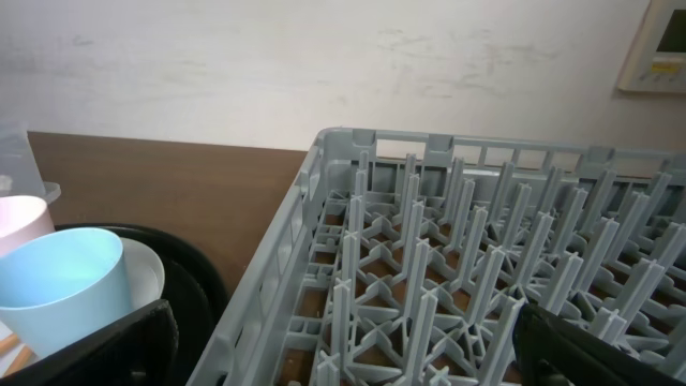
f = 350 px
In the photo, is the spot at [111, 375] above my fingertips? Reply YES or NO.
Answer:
NO.
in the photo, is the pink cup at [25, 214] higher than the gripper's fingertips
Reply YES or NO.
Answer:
YES.
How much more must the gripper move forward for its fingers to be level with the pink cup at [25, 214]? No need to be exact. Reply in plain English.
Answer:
The pink cup at [25, 214] lies ahead of the gripper tips, along the gripper axis, by 17 centimetres.
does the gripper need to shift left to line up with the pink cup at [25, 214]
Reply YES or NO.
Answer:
YES
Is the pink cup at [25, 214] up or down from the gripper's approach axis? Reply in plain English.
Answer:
For pointing at the pink cup at [25, 214], the required vertical shift in the end effector's frame is down.
